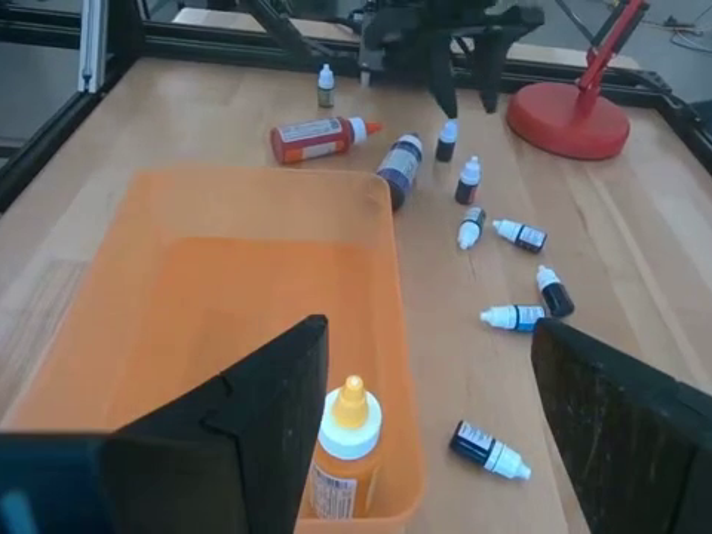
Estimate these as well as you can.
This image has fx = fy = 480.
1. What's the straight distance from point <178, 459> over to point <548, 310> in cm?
37.4 cm.
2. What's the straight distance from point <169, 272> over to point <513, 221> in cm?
30.8 cm.
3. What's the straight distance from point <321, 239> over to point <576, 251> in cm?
23.2 cm.
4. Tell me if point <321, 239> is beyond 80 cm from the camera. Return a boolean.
False
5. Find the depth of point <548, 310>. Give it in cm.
37.7 cm.
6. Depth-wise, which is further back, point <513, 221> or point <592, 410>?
Point <513, 221>.
